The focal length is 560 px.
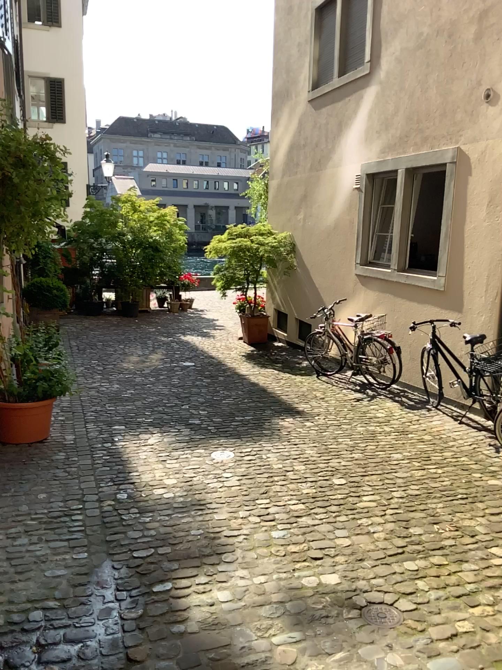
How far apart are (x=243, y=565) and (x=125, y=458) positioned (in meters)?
1.74

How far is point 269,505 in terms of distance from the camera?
3627mm

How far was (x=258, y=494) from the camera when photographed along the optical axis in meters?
3.78

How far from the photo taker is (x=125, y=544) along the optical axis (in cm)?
309

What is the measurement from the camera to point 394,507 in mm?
3611

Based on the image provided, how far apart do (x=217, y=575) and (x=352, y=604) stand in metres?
0.68

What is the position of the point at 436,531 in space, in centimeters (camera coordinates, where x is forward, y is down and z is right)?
(331, 117, 109)

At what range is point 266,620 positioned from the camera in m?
2.49

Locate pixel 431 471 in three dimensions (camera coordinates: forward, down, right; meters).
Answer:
(4.24, 1.05, 1.36)

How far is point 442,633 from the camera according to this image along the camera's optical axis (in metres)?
2.40

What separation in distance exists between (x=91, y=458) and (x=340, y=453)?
1990 mm

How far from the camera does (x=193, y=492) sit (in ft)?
12.5

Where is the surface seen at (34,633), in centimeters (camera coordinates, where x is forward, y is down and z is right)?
(235, 127, -92)

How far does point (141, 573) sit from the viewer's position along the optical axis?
2.82 meters

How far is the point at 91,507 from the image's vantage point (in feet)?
11.5
